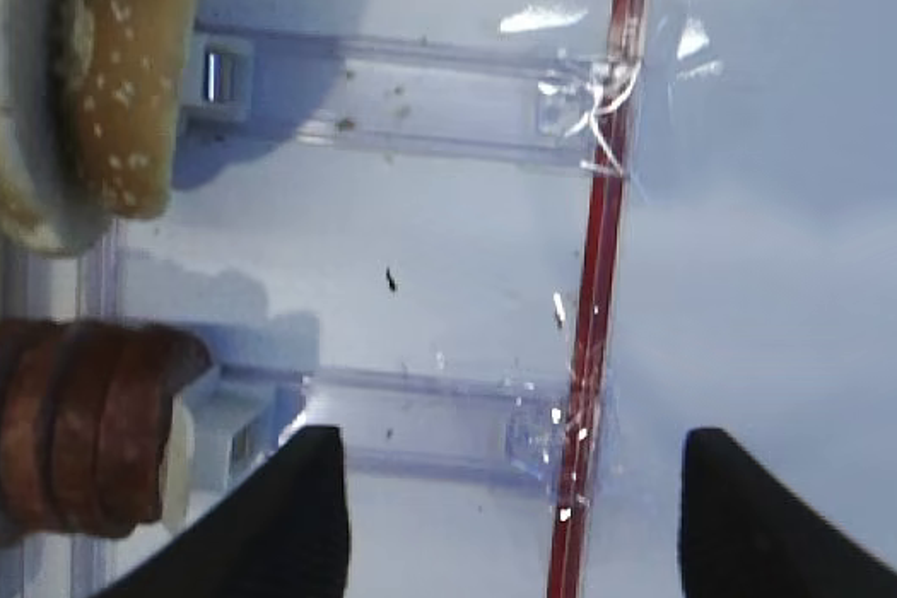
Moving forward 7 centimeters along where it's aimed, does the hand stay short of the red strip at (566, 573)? yes
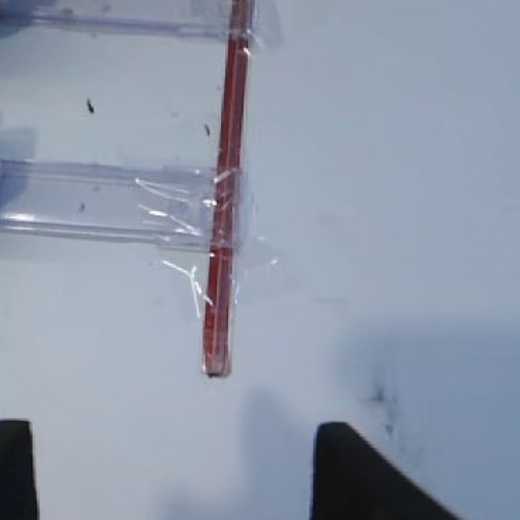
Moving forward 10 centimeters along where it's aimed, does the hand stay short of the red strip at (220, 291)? yes
